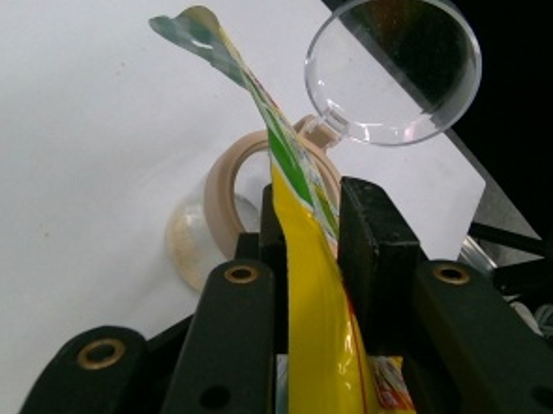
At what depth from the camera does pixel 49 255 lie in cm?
23.0

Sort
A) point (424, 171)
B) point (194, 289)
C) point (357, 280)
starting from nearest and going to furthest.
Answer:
point (357, 280) → point (194, 289) → point (424, 171)

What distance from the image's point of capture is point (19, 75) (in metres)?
0.251

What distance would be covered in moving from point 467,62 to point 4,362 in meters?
0.266

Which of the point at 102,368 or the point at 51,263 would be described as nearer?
the point at 102,368

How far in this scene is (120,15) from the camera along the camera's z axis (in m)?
0.298

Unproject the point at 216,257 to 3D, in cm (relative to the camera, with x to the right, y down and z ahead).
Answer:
(-4.0, 3.4, 27.5)

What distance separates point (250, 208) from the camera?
301 millimetres

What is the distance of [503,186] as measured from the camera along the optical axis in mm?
1315

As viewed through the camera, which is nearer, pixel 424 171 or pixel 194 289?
pixel 194 289

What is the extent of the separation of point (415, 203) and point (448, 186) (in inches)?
2.37

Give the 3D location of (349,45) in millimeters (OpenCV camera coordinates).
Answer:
(36, -78, 197)

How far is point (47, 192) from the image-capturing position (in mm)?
239

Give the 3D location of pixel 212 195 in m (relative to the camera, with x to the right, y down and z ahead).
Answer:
(-0.030, -0.005, 0.194)

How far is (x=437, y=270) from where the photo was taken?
0.076 meters

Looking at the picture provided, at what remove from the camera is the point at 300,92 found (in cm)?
36.3

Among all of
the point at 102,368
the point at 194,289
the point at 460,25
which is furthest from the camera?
the point at 194,289

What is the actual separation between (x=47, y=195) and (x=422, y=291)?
0.231 metres

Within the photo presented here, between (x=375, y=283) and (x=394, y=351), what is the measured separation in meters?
0.017

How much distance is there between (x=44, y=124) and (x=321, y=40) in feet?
0.579

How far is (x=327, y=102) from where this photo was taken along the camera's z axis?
8.40 inches

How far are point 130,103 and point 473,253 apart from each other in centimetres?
141.6
